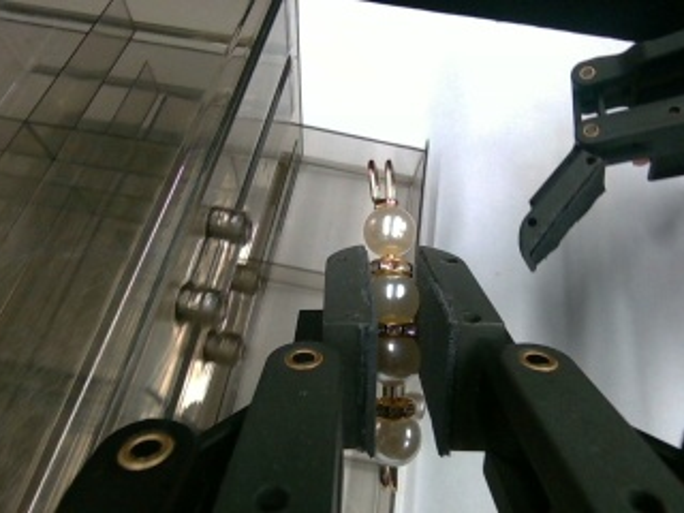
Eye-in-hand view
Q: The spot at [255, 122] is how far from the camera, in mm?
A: 159 mm.
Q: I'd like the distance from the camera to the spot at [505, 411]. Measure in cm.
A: 6.6 cm.
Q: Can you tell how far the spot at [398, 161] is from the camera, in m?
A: 0.236 m.
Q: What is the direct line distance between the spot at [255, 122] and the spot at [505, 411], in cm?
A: 12.7 cm.
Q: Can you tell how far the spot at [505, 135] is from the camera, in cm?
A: 27.2 cm.
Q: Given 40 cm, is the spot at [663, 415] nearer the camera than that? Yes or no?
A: Yes.
